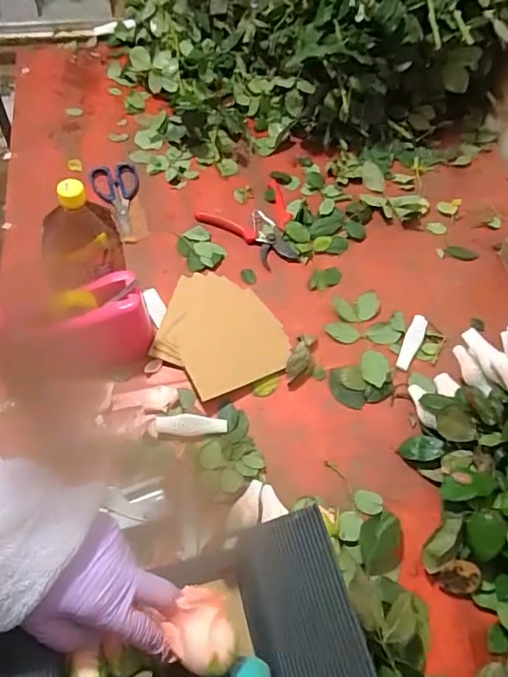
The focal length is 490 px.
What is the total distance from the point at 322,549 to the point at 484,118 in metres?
0.92

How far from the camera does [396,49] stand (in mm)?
793

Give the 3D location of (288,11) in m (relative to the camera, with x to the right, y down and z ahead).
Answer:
(0.058, -0.583, 0.881)

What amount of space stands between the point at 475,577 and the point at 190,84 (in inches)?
34.36

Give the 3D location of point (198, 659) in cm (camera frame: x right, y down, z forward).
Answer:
(-3.8, 20.9, 32.0)

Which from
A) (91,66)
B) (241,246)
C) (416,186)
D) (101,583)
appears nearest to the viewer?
(101,583)

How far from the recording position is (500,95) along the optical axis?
3.105 feet

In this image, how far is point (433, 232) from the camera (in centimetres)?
82.2

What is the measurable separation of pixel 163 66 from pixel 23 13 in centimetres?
43.0

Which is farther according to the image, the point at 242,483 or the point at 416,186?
the point at 416,186

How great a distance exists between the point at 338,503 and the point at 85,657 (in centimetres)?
31.9

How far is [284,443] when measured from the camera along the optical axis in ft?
2.01

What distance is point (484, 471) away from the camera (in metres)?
0.58

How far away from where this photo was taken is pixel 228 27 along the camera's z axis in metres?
1.02

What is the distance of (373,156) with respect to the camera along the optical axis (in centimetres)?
89.3

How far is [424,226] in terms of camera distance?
824 millimetres

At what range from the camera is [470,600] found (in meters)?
0.54

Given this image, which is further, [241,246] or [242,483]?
[241,246]

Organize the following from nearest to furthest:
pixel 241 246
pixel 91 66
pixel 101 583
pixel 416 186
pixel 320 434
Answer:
pixel 101 583 < pixel 320 434 < pixel 241 246 < pixel 416 186 < pixel 91 66

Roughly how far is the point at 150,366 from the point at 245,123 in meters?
0.52

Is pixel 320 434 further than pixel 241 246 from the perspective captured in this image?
No

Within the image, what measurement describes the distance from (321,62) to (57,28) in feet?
1.92

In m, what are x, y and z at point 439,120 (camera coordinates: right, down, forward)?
(0.329, -0.393, 0.912)
